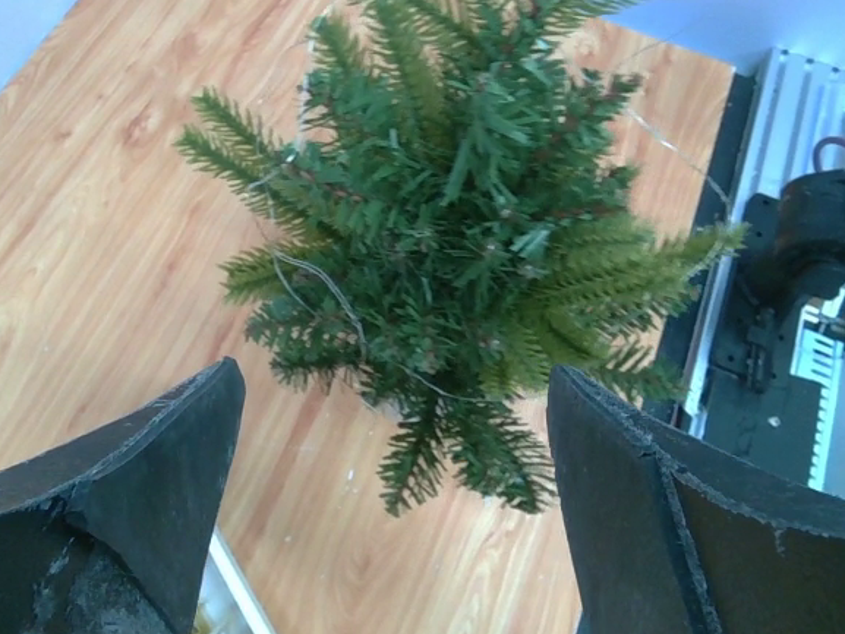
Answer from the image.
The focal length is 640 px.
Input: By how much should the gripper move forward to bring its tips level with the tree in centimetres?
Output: 6.6
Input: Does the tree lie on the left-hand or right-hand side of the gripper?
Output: right
